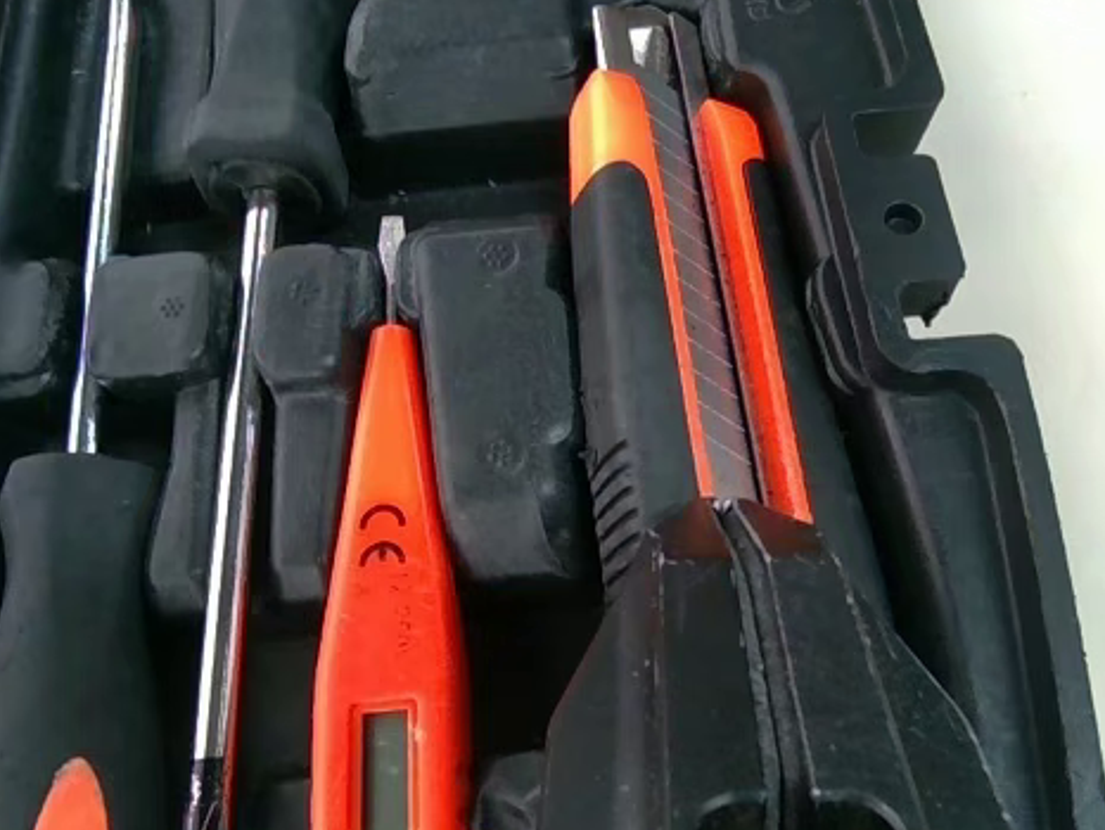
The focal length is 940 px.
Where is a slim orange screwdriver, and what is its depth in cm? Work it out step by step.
Pixel: (382, 698)
Opposite edges: (314, 684), (468, 686)
Span in pixels = √((468 − 314)² + (686 − 684)²) = 154 px
Actual span ≈ 1.7 cm
Depth = focal length × actual span ÷ span in pixels = 940 × 1.7 ÷ 154 = 10.4 cm
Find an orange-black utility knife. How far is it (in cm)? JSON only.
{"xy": [672, 269], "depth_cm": 11.8}
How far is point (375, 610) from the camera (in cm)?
10.8
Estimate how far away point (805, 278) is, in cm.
12.6
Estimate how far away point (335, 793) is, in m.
0.10
